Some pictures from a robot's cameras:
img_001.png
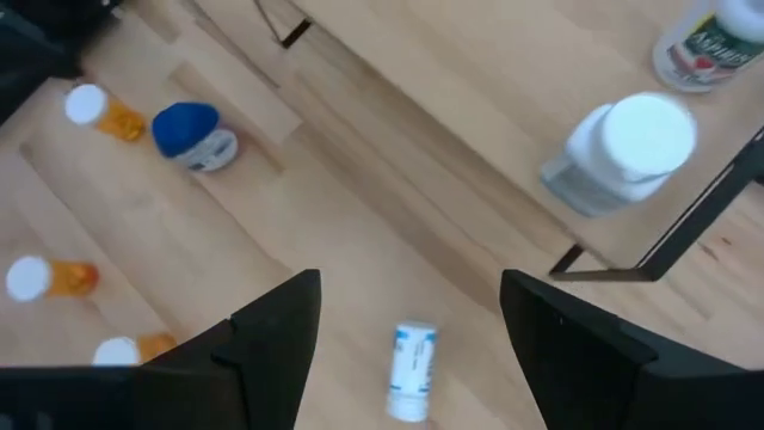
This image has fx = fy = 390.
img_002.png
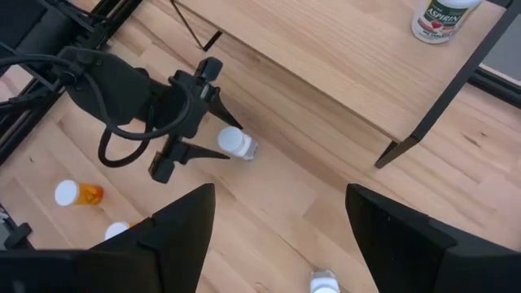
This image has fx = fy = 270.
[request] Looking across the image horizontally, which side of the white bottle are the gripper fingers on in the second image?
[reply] left
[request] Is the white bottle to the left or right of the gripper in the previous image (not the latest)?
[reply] right
